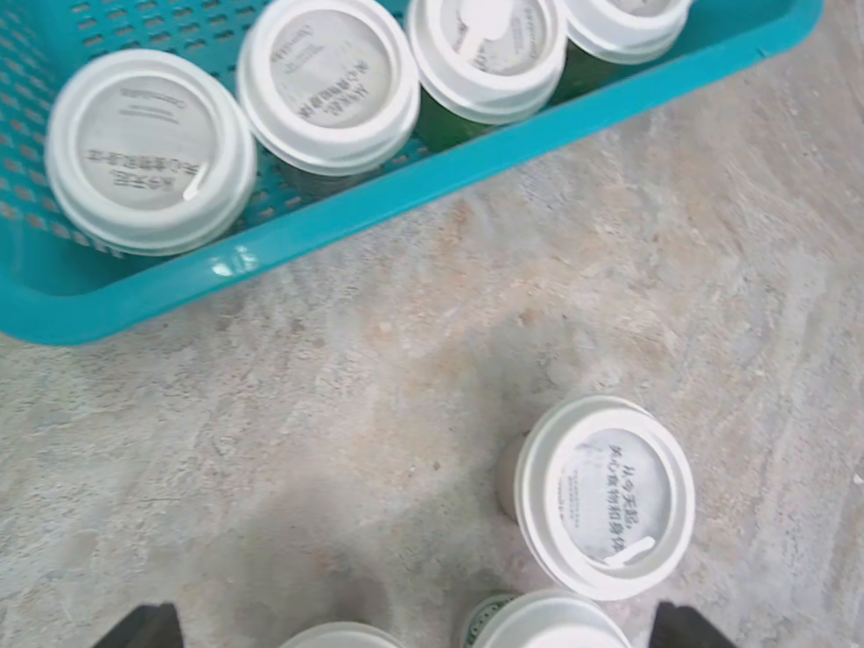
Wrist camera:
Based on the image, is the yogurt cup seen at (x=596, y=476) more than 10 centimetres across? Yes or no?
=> No
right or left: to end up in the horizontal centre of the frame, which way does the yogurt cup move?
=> Left
